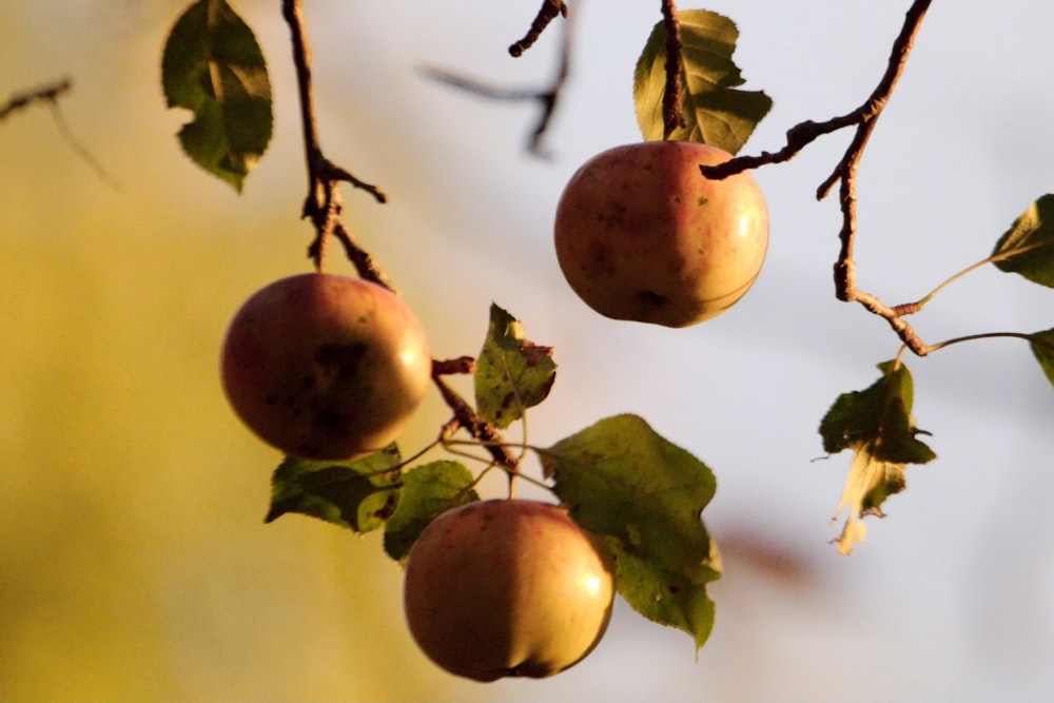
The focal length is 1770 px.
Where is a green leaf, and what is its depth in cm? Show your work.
Position in the image: (643, 516)
Endpoints: (592, 426), (708, 635)
Apparent size = sqrt((708 - 592)**2 + (635 - 426)**2) = 239 px
True size ~ 6.8 cm
Depth = focal length * true size / apparent size = 1770 * 6.8 / 239 = 50.4 cm
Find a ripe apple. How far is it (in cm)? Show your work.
Position in the image: (660, 234)
Endpoints: (554, 228), (767, 240)
Apparent size = sqrt((767 - 554)**2 + (240 - 228)**2) = 213 px
True size ~ 6.6 cm
Depth = focal length * true size / apparent size = 1770 * 6.6 / 213 = 54.8 cm
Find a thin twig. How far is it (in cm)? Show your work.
Position in the image: (474, 425)
Endpoints: (432, 370), (515, 468)
Apparent size = sqrt((515 - 432)**2 + (468 - 370)**2) = 128 px
True size ~ 3.9 cm
Depth = focal length * true size / apparent size = 1770 * 3.9 / 128 = 53.9 cm
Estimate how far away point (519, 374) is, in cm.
54.6
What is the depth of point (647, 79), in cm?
62.2
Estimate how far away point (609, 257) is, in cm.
54.3
